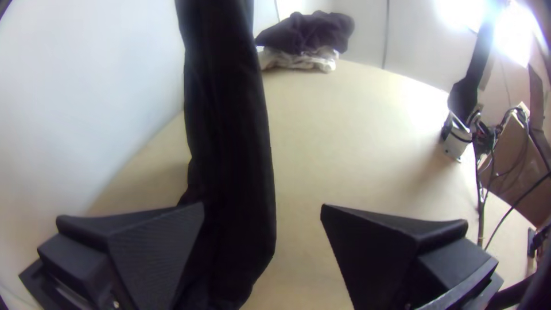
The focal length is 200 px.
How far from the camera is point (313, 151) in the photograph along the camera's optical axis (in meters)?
0.354

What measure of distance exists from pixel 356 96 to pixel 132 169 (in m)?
0.596

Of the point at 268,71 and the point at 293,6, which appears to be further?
the point at 293,6

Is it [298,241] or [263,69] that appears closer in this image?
[298,241]

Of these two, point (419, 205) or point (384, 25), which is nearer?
point (419, 205)

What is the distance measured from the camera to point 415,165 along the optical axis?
28.4 cm

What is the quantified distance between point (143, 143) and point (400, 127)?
2.398 feet

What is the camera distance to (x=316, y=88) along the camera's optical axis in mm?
487

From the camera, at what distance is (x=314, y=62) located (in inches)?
21.34

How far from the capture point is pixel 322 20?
17.53 inches

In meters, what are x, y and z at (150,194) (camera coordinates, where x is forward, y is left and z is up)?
(0.358, 0.229, -0.074)

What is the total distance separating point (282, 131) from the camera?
40.4cm

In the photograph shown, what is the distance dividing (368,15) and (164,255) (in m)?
1.355

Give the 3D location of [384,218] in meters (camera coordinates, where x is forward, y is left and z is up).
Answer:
(0.064, -0.048, -0.023)

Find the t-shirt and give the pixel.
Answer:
[229, 126]

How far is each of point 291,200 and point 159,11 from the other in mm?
649

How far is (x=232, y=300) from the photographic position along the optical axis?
0.207m

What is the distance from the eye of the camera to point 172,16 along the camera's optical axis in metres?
0.470
